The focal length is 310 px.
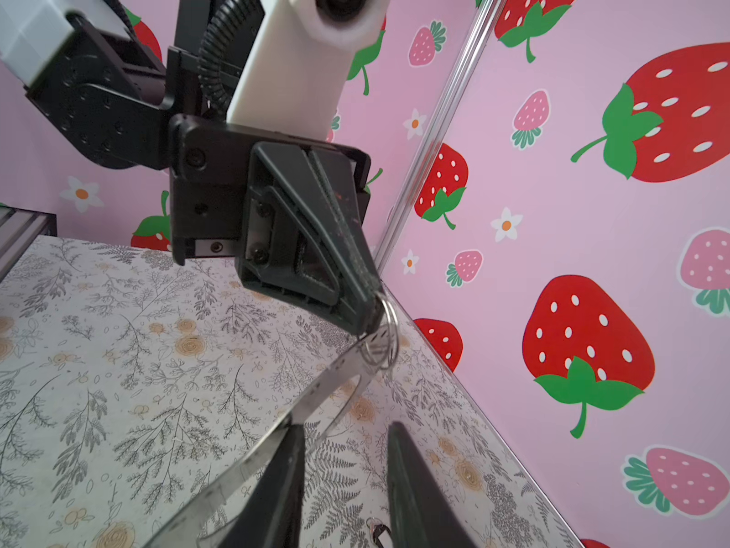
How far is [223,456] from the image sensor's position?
332 millimetres

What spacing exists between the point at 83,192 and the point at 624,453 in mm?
949

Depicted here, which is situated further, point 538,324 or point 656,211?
point 538,324

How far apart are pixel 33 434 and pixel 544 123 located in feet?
2.662

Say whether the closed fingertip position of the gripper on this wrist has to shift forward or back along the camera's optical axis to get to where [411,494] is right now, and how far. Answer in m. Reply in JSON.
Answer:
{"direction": "back", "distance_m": 0.027}

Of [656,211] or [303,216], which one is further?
[656,211]

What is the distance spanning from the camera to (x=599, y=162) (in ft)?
1.632

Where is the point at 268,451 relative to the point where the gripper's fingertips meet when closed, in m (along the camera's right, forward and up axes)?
(-0.036, 0.039, -0.025)

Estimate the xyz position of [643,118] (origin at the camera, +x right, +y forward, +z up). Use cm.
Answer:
(39.7, 45.9, 20.9)

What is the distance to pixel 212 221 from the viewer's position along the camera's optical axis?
0.459 ft

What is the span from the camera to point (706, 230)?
0.401m

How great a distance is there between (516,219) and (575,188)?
102mm

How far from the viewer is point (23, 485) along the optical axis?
24.7 centimetres

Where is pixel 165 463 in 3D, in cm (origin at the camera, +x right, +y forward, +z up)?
(-20.4, 30.4, -18.1)

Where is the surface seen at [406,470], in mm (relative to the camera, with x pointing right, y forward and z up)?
(10, 75, -43)

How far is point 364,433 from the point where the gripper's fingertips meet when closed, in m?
0.374

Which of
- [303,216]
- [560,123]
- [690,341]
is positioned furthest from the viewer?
[560,123]

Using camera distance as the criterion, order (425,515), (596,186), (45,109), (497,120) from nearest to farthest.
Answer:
(425,515), (45,109), (596,186), (497,120)

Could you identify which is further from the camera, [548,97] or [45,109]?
[548,97]

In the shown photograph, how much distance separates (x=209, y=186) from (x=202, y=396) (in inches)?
13.14

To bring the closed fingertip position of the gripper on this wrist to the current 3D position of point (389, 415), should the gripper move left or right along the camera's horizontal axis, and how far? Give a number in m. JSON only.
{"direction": "right", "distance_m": 0.043}

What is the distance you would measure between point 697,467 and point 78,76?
0.669m

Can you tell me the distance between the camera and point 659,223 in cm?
43.5

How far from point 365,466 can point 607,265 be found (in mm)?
439

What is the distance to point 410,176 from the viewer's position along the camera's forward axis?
80.4 centimetres

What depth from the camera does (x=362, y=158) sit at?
0.171 meters

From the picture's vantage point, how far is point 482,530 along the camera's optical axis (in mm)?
392
